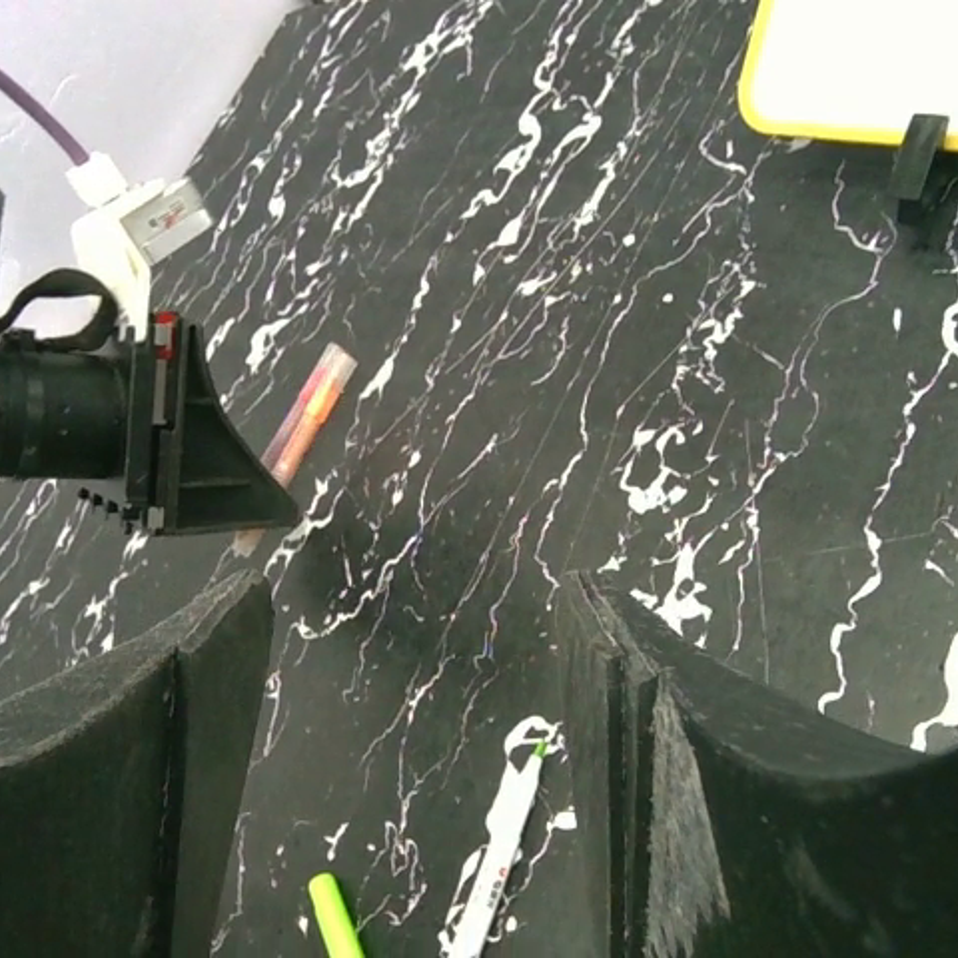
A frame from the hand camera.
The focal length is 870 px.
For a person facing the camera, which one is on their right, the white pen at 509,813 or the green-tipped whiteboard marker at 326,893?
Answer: The green-tipped whiteboard marker.
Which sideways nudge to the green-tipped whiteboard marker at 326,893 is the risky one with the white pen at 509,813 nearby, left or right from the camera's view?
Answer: Right.
